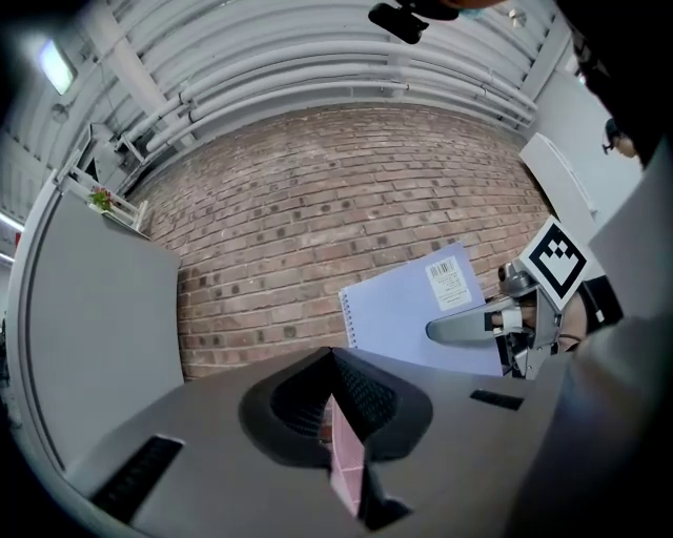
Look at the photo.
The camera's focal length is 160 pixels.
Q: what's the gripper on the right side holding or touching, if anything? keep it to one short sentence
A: it's touching a pale purple spiral notebook.
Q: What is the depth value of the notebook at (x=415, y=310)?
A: 18.4 cm
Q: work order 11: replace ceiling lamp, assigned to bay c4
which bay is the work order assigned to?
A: bay c4
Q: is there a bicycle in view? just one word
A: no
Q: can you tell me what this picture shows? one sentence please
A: it's a fisheye view of a brick wall under white pipes, with a pale purple spiral notebook by a gripper on the right and black gripper parts with something pink at the bottom.
